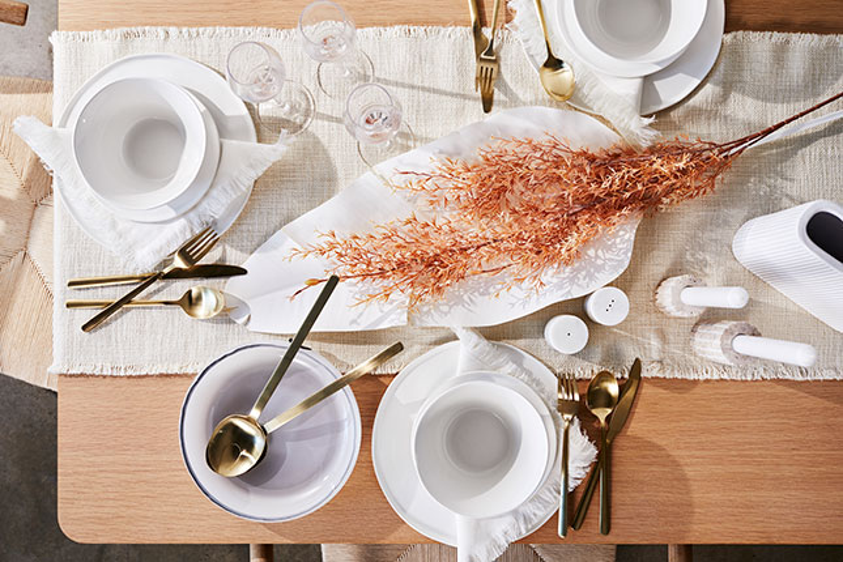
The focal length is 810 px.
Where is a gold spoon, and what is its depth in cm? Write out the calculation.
Location: (247, 428)
Edges: (218, 472), (336, 276)
Apparent size = sqrt((336 - 218)^2 + (472 - 276)^2) = 229 px
Physical size: about 28.7 cm
Depth = focal length * physical size / apparent size = 810 * 28.7 / 229 = 101.5 cm
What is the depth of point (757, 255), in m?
1.029
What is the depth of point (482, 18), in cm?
107.1
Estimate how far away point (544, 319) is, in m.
1.072
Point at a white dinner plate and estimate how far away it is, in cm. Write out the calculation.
Location: (400, 433)
Edges: (390, 503), (505, 344)
Apparent size = sqrt((505 - 390)^2 + (503 - 344)^2) = 196 px
Physical size: about 25.8 cm
Depth = focal length * physical size / apparent size = 810 * 25.8 / 196 = 106.6 cm
